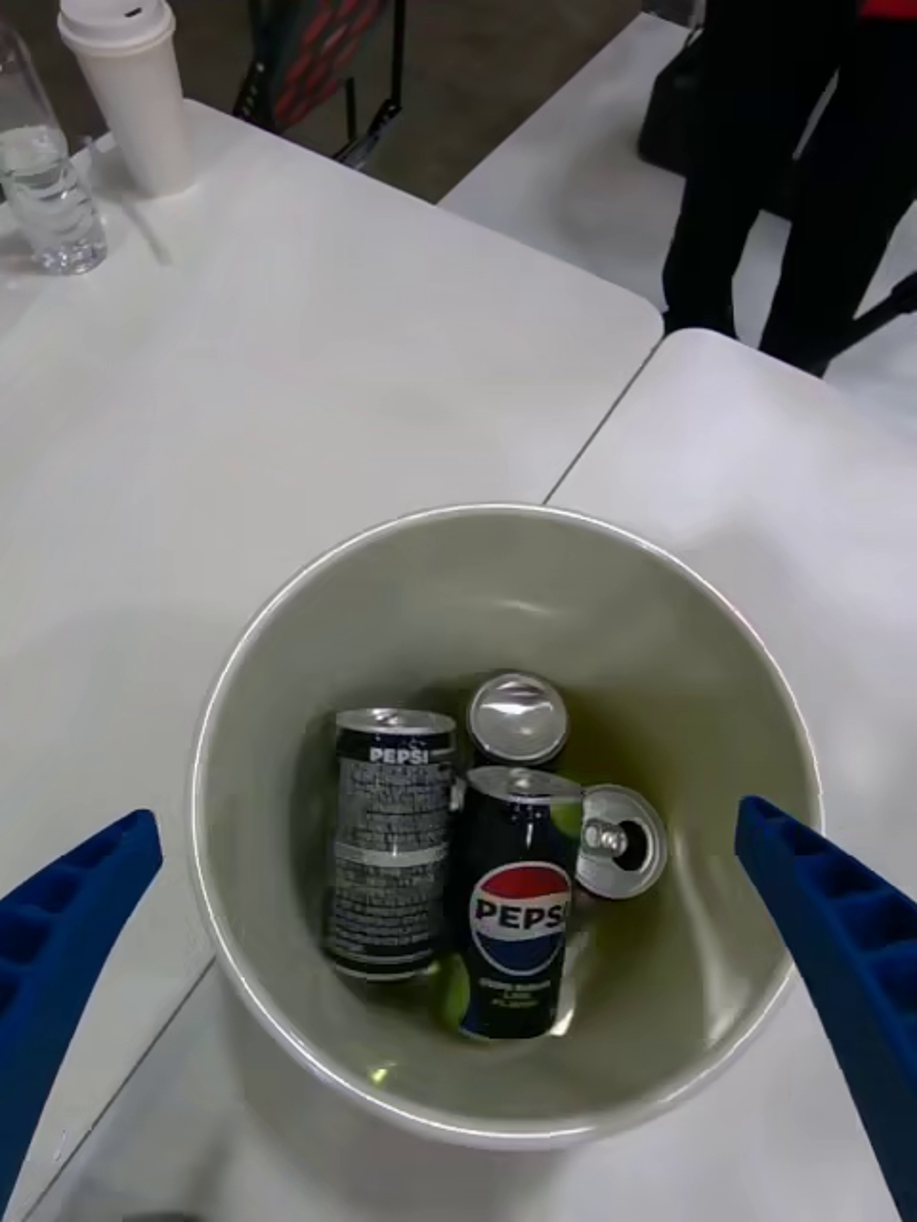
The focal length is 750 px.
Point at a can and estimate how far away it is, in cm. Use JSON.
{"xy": [518, 716], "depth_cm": 36.1}
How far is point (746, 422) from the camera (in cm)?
61.0
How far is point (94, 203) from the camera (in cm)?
71.1
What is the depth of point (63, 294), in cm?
65.2
